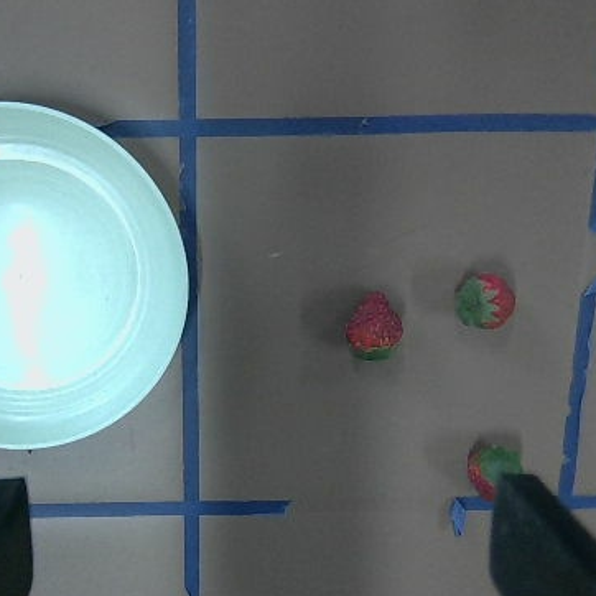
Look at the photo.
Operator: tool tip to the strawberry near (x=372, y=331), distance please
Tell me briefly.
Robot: Around 291 millimeters, I'd say.
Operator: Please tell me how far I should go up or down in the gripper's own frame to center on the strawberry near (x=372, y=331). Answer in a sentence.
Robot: Move 32 millimeters down.
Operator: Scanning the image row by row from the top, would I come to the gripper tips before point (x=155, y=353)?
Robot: No.
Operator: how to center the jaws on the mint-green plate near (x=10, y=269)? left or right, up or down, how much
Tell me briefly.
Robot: About 131 millimeters left and 1 millimeter up.
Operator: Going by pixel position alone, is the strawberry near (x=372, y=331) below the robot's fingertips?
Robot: No.
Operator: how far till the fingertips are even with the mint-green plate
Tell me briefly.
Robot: About 292 millimeters.
